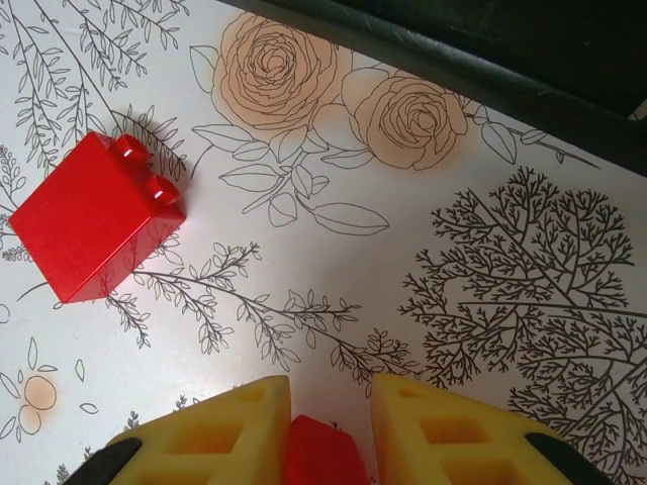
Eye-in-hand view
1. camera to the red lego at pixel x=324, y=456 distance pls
9.6 cm
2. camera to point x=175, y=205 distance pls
11.5 cm
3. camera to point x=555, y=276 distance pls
9.4 cm
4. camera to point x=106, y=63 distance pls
12.5 cm
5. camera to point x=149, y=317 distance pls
12.0 cm
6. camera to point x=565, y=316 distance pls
9.4 cm
